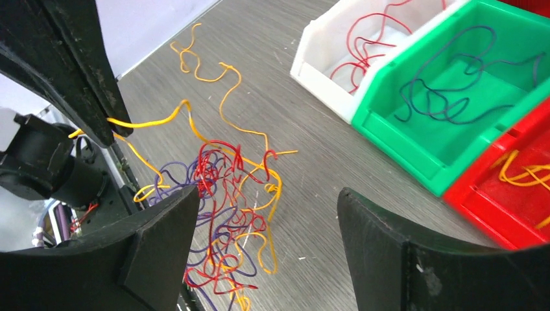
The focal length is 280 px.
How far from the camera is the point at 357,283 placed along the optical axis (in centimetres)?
11.6

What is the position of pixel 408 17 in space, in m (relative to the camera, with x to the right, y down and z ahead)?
(0.182, -0.188, 0.368)

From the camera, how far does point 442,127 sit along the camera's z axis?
12.41 inches

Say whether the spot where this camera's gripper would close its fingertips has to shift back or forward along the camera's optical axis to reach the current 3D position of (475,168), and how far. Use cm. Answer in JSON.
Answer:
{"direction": "forward", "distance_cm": 8.1}

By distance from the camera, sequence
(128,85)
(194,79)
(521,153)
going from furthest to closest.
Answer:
(128,85) → (194,79) → (521,153)

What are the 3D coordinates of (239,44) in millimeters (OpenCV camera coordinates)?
(-58, -208, 507)

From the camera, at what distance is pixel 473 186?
0.235 meters

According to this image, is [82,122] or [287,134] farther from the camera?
[287,134]

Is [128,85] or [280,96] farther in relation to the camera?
[128,85]

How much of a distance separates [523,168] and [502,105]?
0.247ft

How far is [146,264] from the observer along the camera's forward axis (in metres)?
0.089

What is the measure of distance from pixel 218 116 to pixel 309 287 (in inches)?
10.87

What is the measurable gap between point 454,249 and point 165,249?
92 mm

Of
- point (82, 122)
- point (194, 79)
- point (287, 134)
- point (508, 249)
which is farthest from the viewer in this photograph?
point (194, 79)

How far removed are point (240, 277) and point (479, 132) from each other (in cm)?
30.3

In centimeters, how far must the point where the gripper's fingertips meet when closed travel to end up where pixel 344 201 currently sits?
4.1

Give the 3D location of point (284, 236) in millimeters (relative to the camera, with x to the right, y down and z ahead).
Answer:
(14, 87, 314)

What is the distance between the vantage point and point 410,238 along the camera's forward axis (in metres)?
0.079

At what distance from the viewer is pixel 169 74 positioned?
528 millimetres

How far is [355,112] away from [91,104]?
0.266 m

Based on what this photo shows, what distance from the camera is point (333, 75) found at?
0.400 metres

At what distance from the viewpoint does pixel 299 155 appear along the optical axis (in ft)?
1.173

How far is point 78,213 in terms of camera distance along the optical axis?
1.348 ft

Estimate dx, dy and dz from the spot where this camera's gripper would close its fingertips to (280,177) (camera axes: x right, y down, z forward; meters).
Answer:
(0.014, 0.005, 0.201)

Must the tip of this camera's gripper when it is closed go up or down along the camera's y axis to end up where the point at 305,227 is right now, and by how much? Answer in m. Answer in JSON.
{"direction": "down", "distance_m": 0.058}

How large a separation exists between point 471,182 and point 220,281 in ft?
0.870

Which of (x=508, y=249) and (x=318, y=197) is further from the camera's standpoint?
(x=318, y=197)
